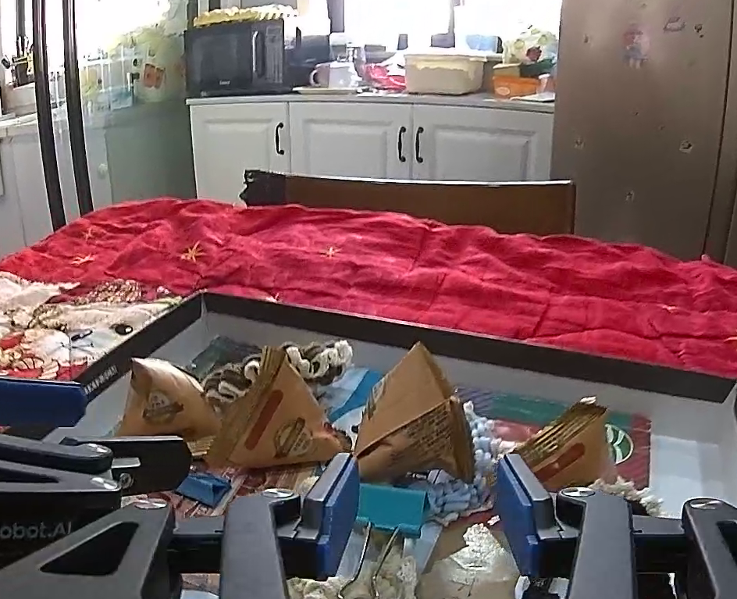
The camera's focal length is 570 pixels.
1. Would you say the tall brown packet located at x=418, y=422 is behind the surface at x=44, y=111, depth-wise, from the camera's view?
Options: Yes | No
No
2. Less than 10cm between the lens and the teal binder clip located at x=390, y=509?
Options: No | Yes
No
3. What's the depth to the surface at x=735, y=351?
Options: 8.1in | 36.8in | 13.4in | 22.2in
13.4in
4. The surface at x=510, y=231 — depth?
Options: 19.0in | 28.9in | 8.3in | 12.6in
28.9in
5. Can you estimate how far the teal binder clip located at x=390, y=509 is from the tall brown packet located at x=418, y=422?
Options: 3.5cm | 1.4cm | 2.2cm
3.5cm
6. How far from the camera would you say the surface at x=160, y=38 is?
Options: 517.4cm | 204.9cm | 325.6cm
204.9cm
